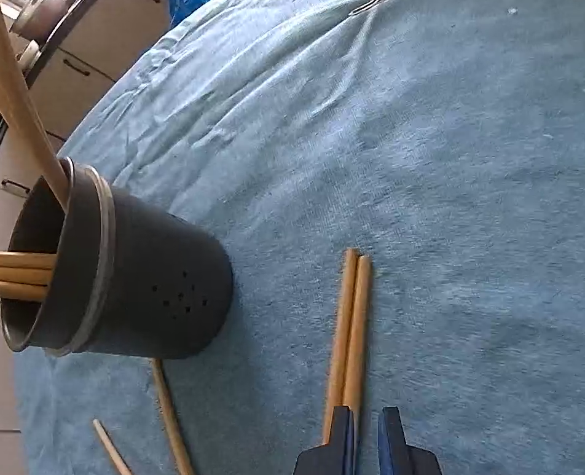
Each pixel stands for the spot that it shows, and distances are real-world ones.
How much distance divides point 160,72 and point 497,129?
1.082ft

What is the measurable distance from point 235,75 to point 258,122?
0.07m

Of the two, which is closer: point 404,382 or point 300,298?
point 404,382

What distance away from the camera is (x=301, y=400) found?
155 millimetres

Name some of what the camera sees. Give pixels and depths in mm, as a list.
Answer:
- dark grey utensil holder (121,287): 139 mm

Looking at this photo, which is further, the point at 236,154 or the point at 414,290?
the point at 236,154

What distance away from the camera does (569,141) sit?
0.424 feet

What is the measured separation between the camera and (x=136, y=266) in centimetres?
14.5

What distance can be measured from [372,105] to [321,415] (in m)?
0.15

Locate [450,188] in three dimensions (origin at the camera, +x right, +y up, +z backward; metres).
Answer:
(0.066, 0.023, -0.152)

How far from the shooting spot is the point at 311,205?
0.613ft

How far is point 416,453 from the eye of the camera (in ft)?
0.27

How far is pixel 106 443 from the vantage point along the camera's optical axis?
218 mm

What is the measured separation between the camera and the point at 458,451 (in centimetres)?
11.3

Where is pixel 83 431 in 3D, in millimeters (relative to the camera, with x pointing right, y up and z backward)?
(-179, -142, -244)

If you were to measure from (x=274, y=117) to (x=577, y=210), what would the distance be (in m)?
0.17

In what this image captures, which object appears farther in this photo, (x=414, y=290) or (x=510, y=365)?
(x=414, y=290)

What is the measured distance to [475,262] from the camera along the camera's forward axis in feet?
0.44
